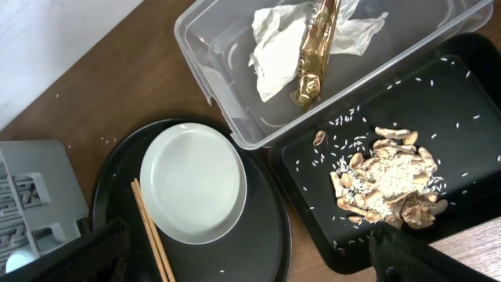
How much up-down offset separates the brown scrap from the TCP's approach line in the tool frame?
45 millimeters up

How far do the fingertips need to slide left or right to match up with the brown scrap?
88 millimeters to the right

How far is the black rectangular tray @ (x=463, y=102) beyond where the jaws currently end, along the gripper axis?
224 millimeters

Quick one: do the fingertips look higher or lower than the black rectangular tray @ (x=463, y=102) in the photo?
lower

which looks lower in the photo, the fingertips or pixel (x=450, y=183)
the fingertips

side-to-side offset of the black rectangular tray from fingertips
256 millimeters to the right

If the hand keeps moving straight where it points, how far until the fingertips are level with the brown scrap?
274 millimeters

